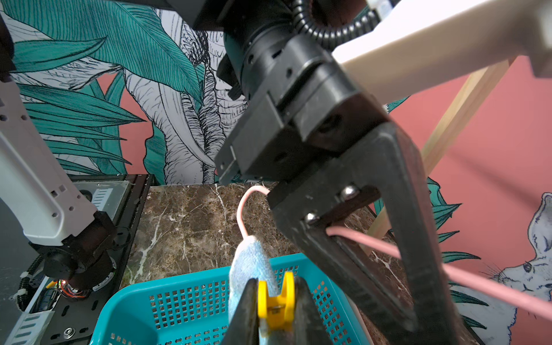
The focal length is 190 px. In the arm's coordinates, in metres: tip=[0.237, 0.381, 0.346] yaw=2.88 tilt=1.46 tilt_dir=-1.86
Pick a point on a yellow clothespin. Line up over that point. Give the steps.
Yellow clothespin: at (276, 307)
Spot straight below the gripper: (274, 287)
Gap right in the image ≈ 0.000 m
Gap up in the image ≈ -0.011 m
Image right, in the arm's axes = (cos(yaw), sin(yaw)) = (cos(2.88), sin(2.88)) = (-0.966, 0.259)
Image up, in the arm's axes = (-sin(yaw), cos(yaw)) = (-0.259, -0.966)
Move = gap right · image right + gap up · image up = 0.000 · (-0.966, 0.259) + (-0.011) · (-0.259, -0.966) = (0.003, 0.011) m
New position = tip + move = (0.237, 0.381) + (0.003, 0.011) = (0.240, 0.392) m
Distance to move = √(0.003² + 0.011²) = 0.011 m
Lined up before moving (within 0.02 m)? 0.011 < 0.02, so yes
